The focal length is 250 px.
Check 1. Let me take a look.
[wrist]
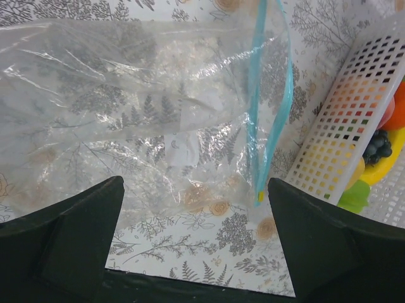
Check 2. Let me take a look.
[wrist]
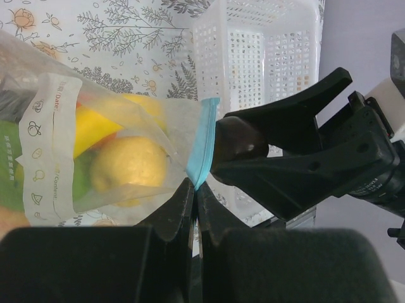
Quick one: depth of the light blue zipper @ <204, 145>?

The camera is separated from the light blue zipper @ <204, 145> by 14.6 centimeters.

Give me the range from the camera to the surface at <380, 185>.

The photo places the surface at <380, 185> at a depth of 20.8 centimeters.

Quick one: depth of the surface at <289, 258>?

As far as I can tell, the surface at <289, 258> is 3.0 centimeters from the camera.

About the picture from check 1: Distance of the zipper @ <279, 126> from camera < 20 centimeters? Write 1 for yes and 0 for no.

0

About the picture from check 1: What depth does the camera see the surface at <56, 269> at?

The photo places the surface at <56, 269> at a depth of 8.1 centimeters.

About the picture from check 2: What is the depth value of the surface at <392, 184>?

The range from the camera to the surface at <392, 184> is 20.8 centimeters.

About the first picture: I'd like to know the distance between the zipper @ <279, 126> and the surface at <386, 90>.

The 3D distance between the zipper @ <279, 126> and the surface at <386, 90> comes to 11.6 centimeters.

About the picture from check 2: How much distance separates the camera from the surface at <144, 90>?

As far as I can tell, the surface at <144, 90> is 36.4 centimeters from the camera.

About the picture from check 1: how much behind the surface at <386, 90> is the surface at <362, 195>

The difference in camera distance, the surface at <362, 195> minus the surface at <386, 90>, is 13.8 centimeters.

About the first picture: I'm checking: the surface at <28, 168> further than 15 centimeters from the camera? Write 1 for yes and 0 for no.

1

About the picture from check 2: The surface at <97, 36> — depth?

The distance from the camera to the surface at <97, 36> comes out to 31.0 centimeters.

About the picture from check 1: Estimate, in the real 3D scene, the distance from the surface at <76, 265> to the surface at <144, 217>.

Taking depth into account, the surface at <76, 265> and the surface at <144, 217> are 19.7 centimeters apart.

